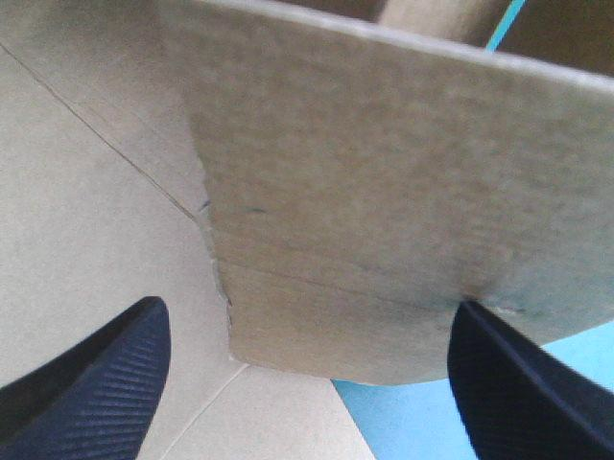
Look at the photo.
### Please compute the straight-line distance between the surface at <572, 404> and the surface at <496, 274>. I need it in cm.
3.5

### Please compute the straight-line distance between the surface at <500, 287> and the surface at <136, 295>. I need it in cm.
19.0

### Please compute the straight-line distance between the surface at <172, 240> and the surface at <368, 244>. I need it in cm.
17.4

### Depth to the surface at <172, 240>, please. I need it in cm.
25.5

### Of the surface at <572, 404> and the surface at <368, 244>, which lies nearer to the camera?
surface at <572, 404>

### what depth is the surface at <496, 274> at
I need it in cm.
10.6

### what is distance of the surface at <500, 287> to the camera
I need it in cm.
11.1

